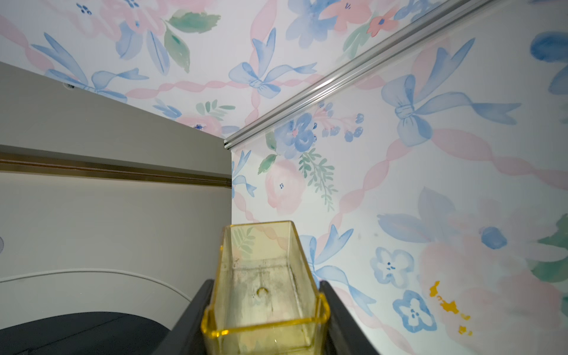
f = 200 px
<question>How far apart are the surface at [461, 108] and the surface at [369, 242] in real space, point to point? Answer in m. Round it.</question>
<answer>0.28 meters.</answer>
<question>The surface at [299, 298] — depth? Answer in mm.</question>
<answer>93 millimeters.</answer>
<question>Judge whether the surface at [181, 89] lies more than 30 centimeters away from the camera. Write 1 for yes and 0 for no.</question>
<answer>1</answer>
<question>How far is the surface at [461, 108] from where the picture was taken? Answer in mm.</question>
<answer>347 millimeters.</answer>
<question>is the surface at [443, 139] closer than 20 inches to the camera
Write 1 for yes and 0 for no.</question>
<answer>1</answer>
